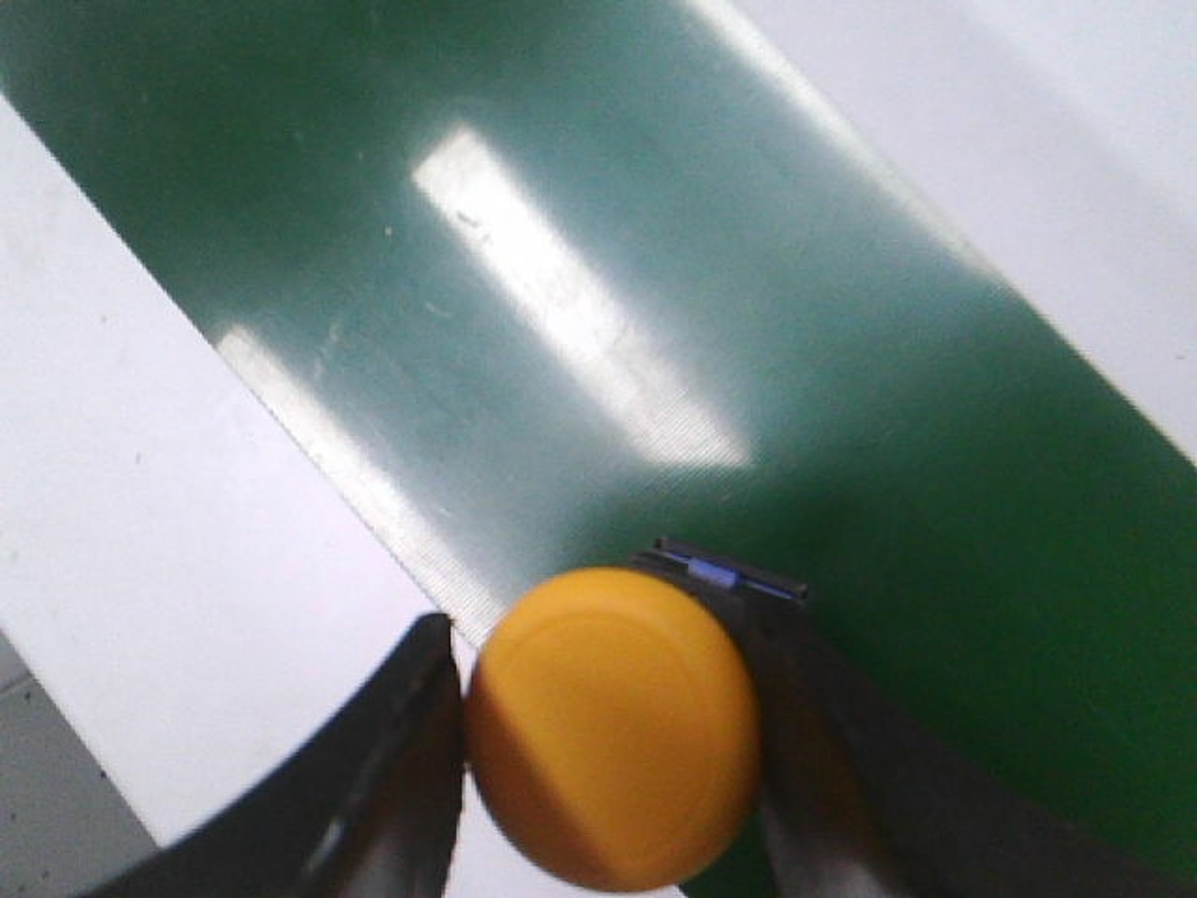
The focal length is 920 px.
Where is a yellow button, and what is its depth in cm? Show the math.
Pixel: (612, 728)
Edges: (466, 730), (758, 730)
Size in the image = 758 - 466 = 292 px
True size ≈ 3.3 cm
Depth = focal length · true size / size in the image = 920 · 3.3 / 292 = 10.4 cm
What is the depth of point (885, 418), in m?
0.213
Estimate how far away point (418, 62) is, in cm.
23.6
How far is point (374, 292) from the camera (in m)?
0.234
